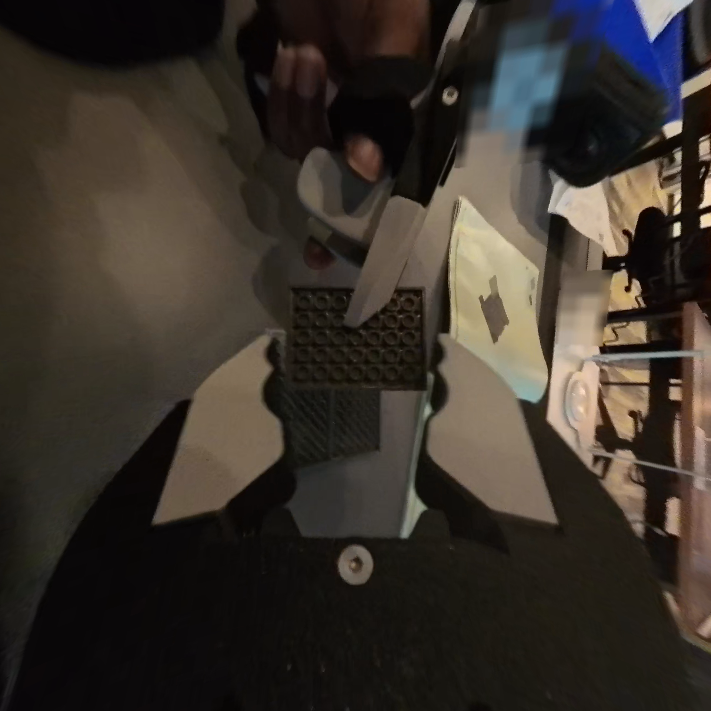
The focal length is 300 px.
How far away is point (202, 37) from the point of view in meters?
0.174

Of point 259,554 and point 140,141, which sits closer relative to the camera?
point 259,554

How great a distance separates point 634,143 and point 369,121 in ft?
0.404

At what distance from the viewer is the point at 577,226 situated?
16.17 inches

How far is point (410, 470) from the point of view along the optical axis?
0.855 feet

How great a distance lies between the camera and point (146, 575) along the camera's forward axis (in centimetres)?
5.2

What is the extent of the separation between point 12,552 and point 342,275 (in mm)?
226

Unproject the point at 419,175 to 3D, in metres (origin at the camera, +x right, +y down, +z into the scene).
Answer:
(0.024, -0.068, 0.113)

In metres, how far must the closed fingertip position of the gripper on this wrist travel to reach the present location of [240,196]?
0.126

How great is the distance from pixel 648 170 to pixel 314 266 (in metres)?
5.177

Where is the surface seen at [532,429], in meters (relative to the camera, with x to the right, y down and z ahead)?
(0.047, 0.020, 0.080)

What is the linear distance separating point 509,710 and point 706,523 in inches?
73.52

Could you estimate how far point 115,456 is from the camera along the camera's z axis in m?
0.150

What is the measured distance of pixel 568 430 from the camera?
434 mm

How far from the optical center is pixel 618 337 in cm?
270.3

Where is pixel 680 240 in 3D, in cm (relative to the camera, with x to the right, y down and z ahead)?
(143.9, -50.9, 131.9)

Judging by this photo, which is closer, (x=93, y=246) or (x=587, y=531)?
(x=587, y=531)

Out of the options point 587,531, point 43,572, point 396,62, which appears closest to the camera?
point 587,531

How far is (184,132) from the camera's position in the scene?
0.173 meters

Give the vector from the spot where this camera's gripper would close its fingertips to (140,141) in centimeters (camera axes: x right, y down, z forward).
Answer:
(-11.6, -10.7, 1.7)

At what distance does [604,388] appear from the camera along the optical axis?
95.45 inches

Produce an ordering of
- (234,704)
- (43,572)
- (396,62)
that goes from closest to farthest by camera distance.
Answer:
(234,704) → (396,62) → (43,572)

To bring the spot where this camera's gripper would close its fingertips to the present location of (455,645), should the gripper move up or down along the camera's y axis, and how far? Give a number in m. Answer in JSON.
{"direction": "down", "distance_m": 0.049}

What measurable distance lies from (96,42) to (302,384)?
195 mm

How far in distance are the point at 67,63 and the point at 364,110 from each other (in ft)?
0.510

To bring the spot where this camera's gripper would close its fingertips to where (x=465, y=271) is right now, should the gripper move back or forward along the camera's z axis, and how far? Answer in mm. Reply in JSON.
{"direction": "forward", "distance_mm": 164}

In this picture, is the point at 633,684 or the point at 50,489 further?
the point at 50,489
